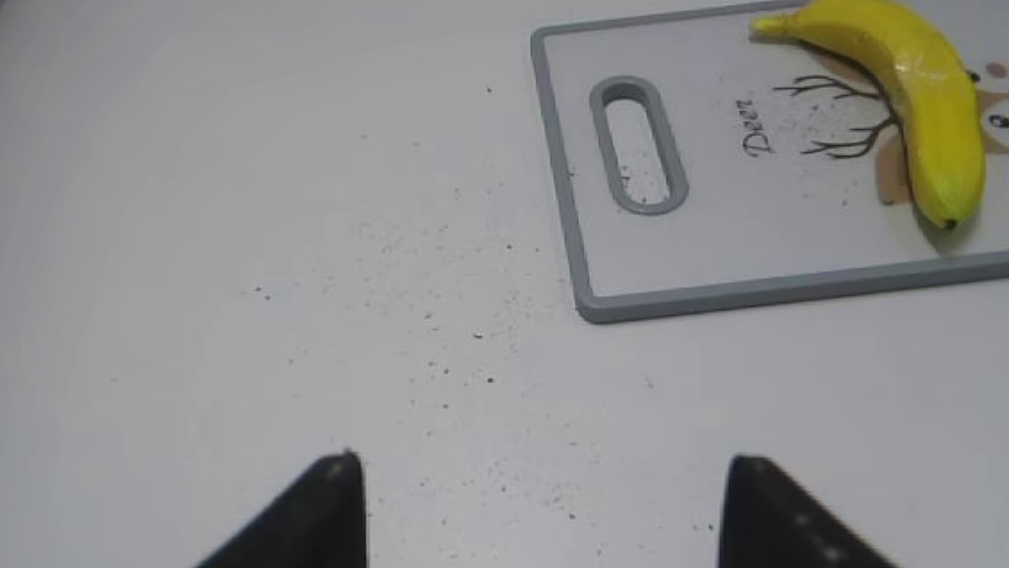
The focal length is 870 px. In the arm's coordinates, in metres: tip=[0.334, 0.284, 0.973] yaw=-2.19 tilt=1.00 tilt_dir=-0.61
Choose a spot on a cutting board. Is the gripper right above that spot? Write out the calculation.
Cutting board: at (754, 290)
Going straight down, the gripper lands: below the picture
Offset right in the picture ~ 0.101 m
Offset up in the picture ~ 0.201 m
Picture right, in the arm's axes = (cos(yaw), sin(yaw)) = (cos(-2.19), sin(-2.19)) = (-0.580, -0.814)
Picture up, in the arm's axes = (-sin(yaw), cos(yaw)) = (0.814, -0.580)
Move = offset right * picture right + offset up * picture up = 0.101 * (-0.580, -0.814) + 0.201 * (0.814, -0.580) = (0.105, -0.199) m
Target = tip + move = (0.334, 0.284) + (0.105, -0.199) = (0.439, 0.085) m
Distance to move = sqrt(0.105**2 + (-0.199)**2) = 0.225 m
Lined up (within 0.02 m)? 0.225 >= 0.02, so no
